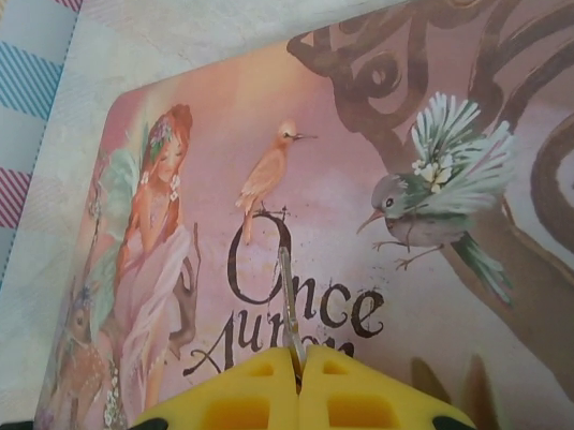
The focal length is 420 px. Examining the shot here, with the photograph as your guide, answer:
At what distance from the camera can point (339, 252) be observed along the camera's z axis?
103mm

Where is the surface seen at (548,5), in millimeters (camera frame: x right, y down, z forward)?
(51, -41, 80)

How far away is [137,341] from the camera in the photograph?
0.16 meters

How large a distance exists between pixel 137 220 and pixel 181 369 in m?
0.07

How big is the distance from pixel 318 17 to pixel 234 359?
0.21 m

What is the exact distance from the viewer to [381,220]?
3.82 inches

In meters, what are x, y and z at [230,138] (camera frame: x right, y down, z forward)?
(-0.019, -0.026, 0.142)

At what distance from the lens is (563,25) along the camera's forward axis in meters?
0.08

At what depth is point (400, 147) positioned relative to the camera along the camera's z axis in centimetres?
9.7

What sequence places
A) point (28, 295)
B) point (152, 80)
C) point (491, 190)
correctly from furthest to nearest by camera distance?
point (28, 295), point (152, 80), point (491, 190)

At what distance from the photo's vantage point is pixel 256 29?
0.954 ft

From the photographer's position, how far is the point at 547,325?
2.77 inches

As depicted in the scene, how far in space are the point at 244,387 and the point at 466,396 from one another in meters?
0.04

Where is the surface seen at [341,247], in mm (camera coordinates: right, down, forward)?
(13, 8, 103)

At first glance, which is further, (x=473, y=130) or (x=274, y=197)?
(x=274, y=197)

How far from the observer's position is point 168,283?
151mm

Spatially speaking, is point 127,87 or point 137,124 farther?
point 127,87

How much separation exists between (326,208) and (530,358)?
5.6 cm

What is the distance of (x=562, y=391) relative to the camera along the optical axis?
0.220 feet

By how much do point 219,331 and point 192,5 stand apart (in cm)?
32.7

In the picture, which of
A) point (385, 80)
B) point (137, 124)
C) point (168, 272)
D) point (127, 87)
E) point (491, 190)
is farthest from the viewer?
point (127, 87)

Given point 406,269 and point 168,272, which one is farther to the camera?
point 168,272
